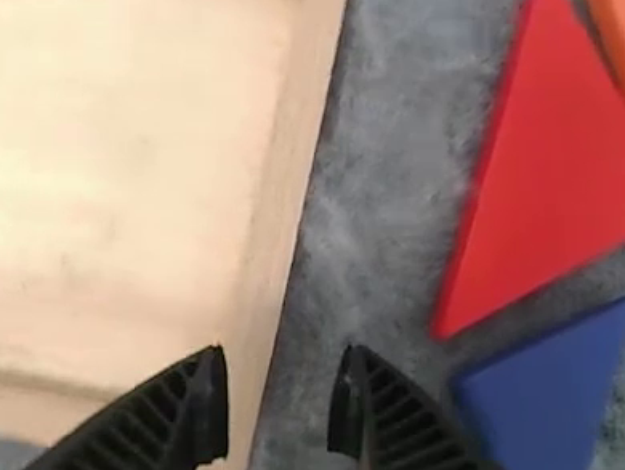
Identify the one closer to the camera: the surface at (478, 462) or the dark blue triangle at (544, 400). the surface at (478, 462)
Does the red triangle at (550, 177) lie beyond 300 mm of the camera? nope
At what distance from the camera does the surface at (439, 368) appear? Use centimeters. 17 cm
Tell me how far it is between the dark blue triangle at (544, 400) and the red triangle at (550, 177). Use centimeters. 5 cm
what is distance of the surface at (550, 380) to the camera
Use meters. 0.17 m
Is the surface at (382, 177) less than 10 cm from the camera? nope
